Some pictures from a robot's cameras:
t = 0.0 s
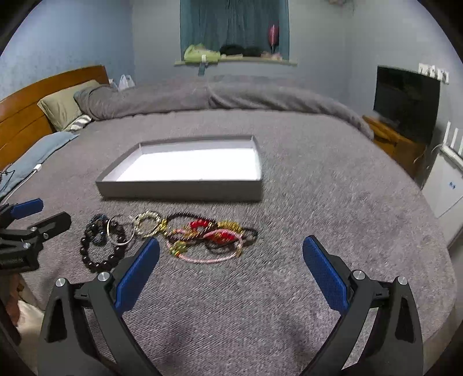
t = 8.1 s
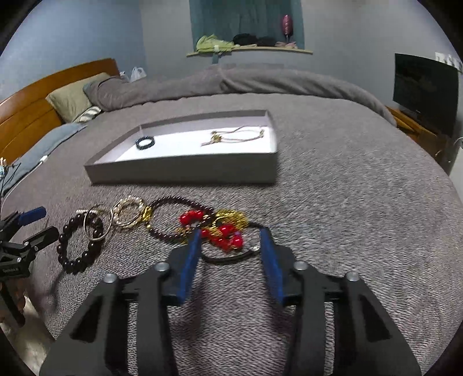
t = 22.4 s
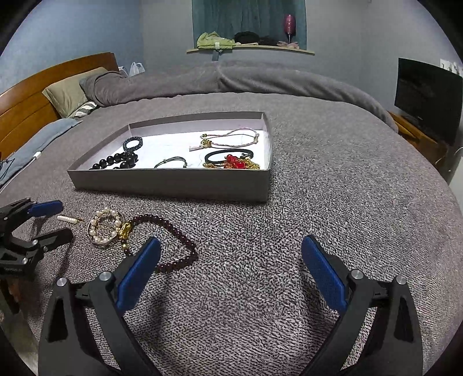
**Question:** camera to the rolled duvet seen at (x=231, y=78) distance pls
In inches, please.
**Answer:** 26 inches

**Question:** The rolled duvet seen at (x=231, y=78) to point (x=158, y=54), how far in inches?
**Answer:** 82 inches

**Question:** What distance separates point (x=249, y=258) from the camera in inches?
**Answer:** 5 inches

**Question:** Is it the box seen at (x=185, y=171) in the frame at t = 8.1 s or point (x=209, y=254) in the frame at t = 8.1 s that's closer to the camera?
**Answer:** point (x=209, y=254) in the frame at t = 8.1 s

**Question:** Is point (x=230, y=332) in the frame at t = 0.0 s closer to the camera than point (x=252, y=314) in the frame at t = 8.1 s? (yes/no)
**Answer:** no

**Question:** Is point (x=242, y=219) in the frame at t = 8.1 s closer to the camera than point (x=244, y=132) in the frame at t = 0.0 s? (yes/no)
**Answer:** yes

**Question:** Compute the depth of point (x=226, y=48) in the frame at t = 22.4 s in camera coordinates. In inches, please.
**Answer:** 67 inches

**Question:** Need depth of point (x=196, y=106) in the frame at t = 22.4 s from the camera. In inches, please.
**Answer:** 20 inches

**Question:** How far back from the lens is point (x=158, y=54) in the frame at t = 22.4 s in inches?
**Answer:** 72 inches

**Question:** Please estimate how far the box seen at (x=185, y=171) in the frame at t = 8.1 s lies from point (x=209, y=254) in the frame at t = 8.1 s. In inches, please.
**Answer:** 4 inches

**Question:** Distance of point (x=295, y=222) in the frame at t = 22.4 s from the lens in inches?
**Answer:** 6 inches

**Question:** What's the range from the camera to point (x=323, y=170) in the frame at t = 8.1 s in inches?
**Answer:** 8 inches

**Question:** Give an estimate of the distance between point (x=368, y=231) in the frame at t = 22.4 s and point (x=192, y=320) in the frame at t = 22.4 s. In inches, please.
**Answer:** 7 inches

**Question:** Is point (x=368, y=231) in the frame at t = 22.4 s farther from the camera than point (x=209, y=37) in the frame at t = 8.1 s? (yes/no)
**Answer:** no

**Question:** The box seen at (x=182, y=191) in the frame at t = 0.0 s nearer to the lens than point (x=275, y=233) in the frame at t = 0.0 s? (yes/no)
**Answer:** no

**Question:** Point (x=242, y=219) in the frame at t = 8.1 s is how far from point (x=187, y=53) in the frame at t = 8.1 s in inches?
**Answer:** 101 inches

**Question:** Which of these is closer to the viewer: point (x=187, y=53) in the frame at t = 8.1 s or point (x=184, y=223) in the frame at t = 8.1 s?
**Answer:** point (x=184, y=223) in the frame at t = 8.1 s

